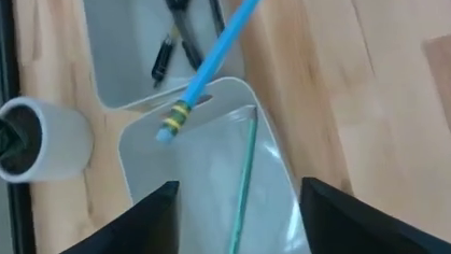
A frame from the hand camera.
whats the distance to the teal pencil seen at x=242, y=194 from the gripper fingers
A: 11 cm B: 17 cm C: 25 cm D: 36 cm

C: 25 cm

